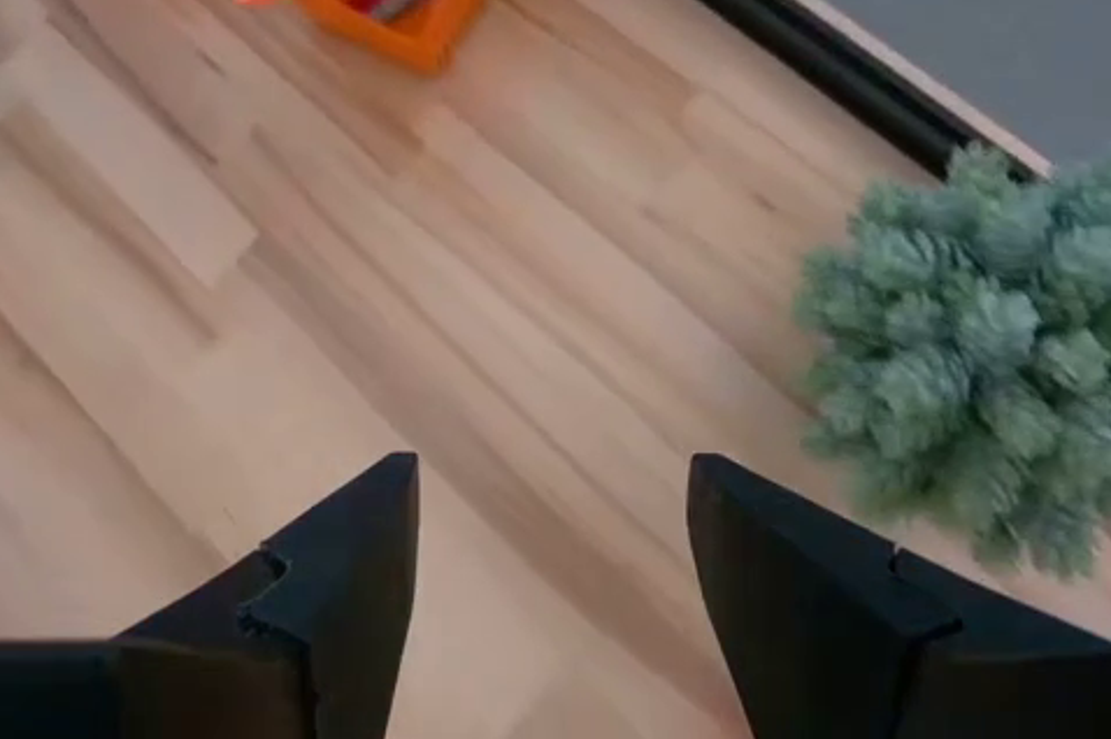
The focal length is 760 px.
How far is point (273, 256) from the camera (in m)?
0.407
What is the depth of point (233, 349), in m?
0.400
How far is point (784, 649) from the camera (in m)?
0.080
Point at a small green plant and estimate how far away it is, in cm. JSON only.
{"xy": [1021, 349], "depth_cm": 22.3}
